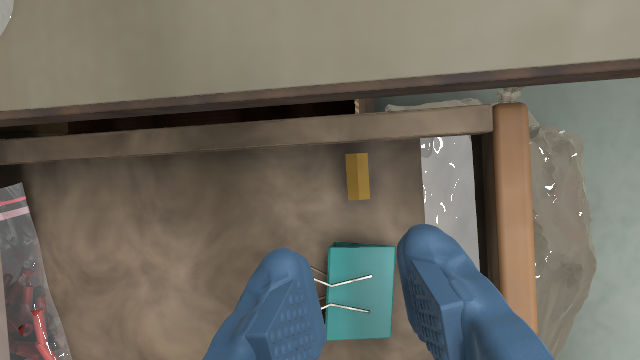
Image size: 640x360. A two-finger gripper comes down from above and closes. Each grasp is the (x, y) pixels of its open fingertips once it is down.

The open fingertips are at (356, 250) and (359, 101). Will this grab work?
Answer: No

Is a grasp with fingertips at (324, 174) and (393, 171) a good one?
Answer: Yes

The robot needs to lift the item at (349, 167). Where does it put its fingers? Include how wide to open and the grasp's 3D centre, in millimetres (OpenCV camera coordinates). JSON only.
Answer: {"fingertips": [[322, 176], [394, 176]], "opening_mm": 32, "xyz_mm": [17, -2, 263]}

